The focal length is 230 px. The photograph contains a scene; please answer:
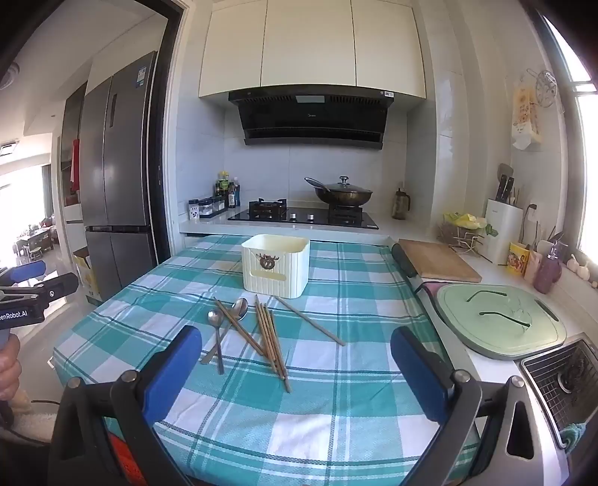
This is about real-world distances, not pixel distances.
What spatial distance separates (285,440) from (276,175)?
4.924 feet

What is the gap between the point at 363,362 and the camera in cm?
37.5

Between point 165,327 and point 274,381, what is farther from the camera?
point 165,327

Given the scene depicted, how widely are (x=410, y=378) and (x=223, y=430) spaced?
0.28m

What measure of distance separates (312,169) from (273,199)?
341mm

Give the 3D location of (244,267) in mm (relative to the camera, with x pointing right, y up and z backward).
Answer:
(-132, -24, -587)

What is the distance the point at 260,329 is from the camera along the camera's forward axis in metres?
0.46

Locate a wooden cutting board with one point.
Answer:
(439, 264)

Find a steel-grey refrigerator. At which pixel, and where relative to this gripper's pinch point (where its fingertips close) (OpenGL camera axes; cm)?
[116, 180], offset (-105.8, 50.2, -86.4)

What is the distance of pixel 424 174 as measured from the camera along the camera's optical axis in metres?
1.02

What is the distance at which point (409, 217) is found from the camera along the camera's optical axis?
1265 mm

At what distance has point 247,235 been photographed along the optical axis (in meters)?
1.05

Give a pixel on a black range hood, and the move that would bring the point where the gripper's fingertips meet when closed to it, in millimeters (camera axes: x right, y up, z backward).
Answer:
(310,116), offset (91, 874, -1036)

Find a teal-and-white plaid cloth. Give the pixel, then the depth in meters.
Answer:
(336, 393), 0.313 meters

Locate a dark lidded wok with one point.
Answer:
(344, 194)

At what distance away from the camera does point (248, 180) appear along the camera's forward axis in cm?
152.7

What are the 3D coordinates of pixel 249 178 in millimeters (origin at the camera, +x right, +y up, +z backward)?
(-318, 562, -1522)

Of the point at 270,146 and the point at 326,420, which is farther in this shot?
the point at 270,146

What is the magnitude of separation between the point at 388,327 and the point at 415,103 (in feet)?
4.13

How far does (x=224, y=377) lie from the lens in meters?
0.33

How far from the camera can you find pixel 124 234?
1.11 metres

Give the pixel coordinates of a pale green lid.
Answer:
(505,322)

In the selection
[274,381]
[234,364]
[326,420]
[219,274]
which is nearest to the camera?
[326,420]
